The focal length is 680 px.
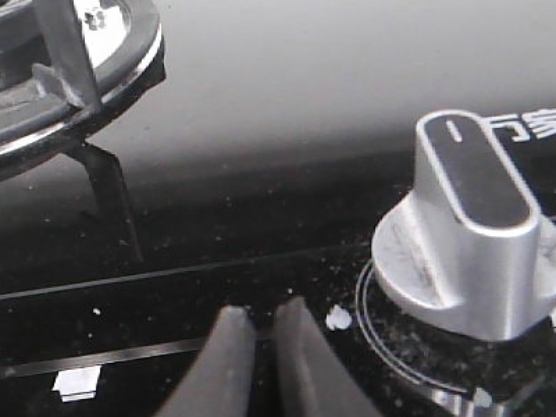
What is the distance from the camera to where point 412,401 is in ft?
0.503

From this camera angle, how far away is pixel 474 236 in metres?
0.138

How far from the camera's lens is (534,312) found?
153 millimetres

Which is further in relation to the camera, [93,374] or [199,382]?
[93,374]

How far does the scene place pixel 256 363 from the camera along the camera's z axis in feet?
0.339

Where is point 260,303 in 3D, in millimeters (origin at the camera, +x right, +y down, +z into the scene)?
(-5, 25, 181)

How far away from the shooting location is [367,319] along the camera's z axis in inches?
6.77

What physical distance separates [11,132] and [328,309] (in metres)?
0.141

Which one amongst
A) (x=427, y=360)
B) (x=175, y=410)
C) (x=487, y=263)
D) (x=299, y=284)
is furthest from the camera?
(x=299, y=284)

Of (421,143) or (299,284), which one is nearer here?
(421,143)

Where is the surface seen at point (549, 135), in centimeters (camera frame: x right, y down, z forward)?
(9.2, -2.5, 23.3)

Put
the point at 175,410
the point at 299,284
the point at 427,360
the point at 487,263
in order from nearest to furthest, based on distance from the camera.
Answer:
the point at 175,410 < the point at 487,263 < the point at 427,360 < the point at 299,284

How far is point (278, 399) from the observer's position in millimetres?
100

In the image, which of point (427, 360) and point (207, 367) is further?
point (427, 360)

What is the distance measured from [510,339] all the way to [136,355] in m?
0.088

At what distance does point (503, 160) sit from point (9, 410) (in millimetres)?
126

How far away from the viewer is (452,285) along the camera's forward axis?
15.0cm

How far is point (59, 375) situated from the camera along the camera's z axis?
17.0 cm

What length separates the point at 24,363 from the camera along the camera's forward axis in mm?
174

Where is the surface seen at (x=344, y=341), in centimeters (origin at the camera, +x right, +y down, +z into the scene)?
(1.6, 3.2, 16.7)

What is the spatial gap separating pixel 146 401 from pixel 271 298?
1.61 inches

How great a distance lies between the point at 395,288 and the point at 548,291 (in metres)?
0.032
